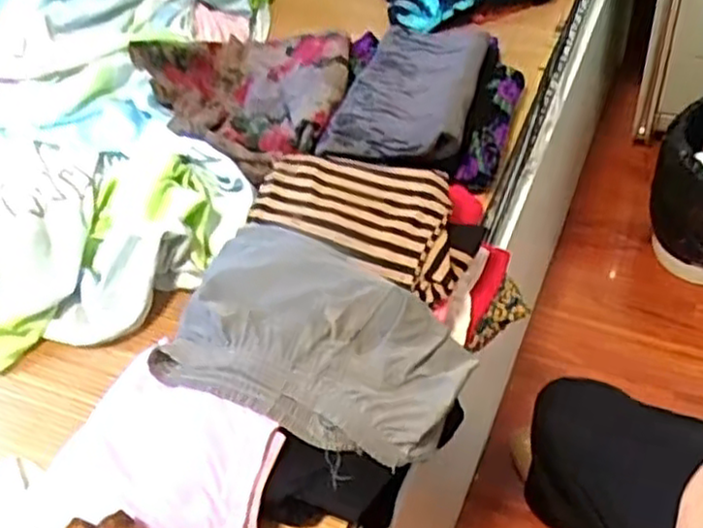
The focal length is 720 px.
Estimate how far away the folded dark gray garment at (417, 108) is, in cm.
92.6
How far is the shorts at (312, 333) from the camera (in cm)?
70.7
